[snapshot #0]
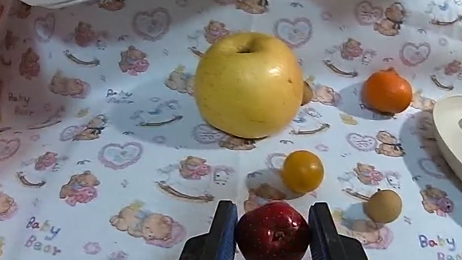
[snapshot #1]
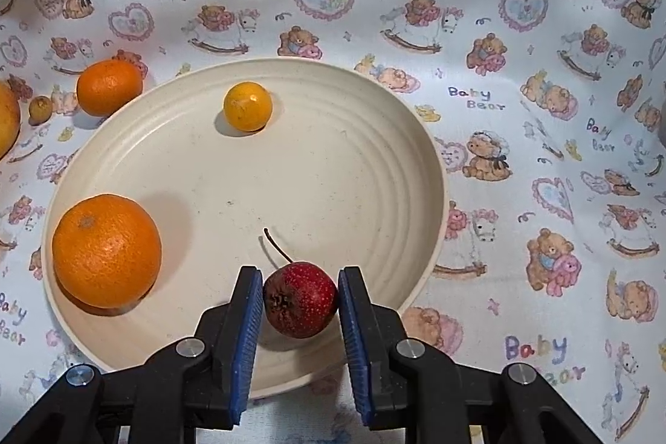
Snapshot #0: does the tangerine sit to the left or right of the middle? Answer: Right
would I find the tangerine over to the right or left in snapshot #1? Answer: Left
